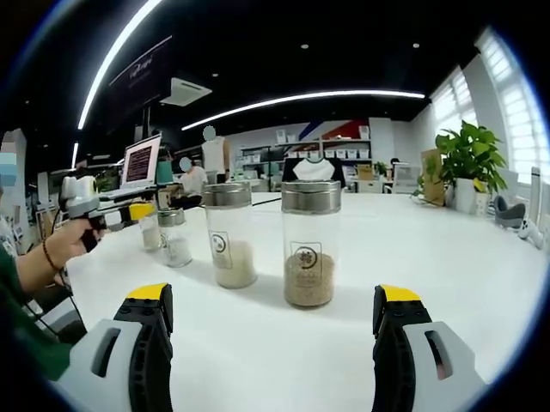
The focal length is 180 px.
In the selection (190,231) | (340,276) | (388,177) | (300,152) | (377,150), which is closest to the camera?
(340,276)

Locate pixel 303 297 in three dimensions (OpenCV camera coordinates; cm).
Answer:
(2.9, 8.6, 15.3)

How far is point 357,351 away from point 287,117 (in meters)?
5.477

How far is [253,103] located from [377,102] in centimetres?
317.0

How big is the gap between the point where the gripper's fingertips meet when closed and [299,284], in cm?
3.2

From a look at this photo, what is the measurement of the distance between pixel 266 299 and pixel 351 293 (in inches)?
3.60

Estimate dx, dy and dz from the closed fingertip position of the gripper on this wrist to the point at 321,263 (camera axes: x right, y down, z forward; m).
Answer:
(0.030, -0.007, 0.016)

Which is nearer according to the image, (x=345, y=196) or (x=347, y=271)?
(x=347, y=271)

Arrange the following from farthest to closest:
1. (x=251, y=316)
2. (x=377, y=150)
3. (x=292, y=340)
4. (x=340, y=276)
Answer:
(x=377, y=150)
(x=340, y=276)
(x=251, y=316)
(x=292, y=340)

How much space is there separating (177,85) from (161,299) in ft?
10.516

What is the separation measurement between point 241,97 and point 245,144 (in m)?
2.175

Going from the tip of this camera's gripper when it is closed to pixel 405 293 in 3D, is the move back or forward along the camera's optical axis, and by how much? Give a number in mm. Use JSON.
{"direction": "back", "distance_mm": 53}

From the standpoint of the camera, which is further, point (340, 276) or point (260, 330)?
point (340, 276)

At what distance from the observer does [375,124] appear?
13.132ft

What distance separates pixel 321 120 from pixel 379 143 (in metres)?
1.728

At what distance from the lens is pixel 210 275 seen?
0.739 feet

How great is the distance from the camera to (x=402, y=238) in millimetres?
295

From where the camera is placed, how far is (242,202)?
18.6cm

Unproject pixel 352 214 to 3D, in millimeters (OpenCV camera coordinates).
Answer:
(242, 25, 517)

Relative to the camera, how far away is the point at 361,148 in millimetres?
4253

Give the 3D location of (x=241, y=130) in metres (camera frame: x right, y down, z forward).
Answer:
(-0.995, -2.418, 5.357)

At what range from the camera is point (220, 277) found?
0.196 m

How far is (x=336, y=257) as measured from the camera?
0.498 ft

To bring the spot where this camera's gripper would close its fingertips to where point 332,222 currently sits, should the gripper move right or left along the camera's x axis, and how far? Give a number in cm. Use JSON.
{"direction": "right", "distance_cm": 3.6}

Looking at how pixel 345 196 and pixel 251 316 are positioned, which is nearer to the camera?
pixel 251 316

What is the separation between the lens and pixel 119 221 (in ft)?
0.717

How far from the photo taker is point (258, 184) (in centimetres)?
413.8
